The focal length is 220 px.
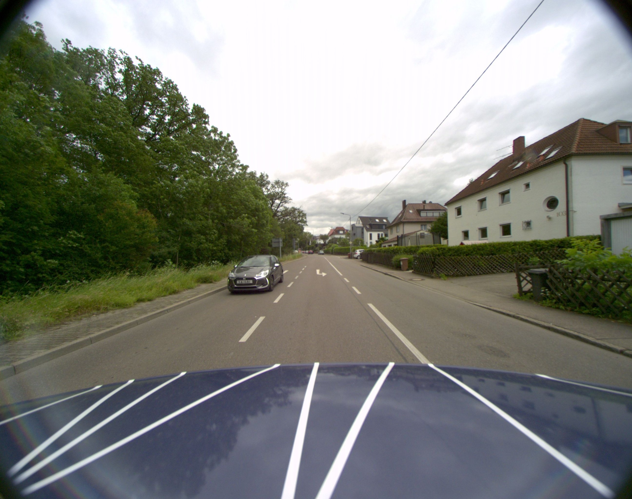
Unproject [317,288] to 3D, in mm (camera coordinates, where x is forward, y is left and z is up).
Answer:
(9848, -16, -1628)

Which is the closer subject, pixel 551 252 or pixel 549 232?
pixel 551 252

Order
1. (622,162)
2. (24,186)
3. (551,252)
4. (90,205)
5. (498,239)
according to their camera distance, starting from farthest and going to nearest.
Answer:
1. (498,239)
2. (622,162)
3. (551,252)
4. (90,205)
5. (24,186)

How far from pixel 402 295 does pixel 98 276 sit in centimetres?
1402

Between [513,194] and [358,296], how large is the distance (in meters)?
18.9

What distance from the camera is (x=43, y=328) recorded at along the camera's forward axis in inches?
170

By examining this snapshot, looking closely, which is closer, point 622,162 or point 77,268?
point 77,268

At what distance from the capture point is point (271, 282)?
8763 millimetres

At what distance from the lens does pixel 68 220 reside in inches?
404

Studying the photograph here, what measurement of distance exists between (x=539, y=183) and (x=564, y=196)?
6.67 ft

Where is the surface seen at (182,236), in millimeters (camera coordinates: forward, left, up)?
(18842, 11449, 1324)

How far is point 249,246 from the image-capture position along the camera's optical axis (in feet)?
108

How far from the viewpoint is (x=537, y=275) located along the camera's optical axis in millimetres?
6097

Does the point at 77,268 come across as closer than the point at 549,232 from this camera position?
Yes

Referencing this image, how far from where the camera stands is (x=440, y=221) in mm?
31920

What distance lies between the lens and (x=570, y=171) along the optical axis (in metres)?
14.0

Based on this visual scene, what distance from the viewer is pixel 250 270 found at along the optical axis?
891 centimetres

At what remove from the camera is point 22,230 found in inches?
313

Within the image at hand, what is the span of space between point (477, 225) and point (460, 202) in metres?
3.88

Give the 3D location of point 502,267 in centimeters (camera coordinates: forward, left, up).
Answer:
(1125, -938, -79)

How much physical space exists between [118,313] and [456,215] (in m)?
29.7

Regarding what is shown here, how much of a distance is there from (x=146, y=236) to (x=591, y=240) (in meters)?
23.2

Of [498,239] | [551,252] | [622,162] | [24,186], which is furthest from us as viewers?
[498,239]
